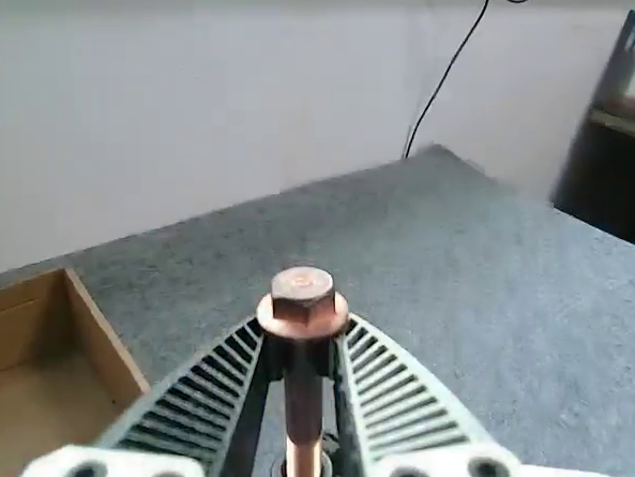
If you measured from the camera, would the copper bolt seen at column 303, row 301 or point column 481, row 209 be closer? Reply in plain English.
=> The copper bolt seen at column 303, row 301 is the nearer one.
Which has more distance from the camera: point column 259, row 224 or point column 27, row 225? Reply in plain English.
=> Point column 259, row 224, by depth.
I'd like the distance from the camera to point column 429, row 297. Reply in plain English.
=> Maybe 18.0 in.
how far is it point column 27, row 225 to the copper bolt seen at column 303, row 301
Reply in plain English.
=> roughly 16.3 in
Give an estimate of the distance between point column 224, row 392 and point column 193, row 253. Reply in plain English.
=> Looks like 15.8 in.
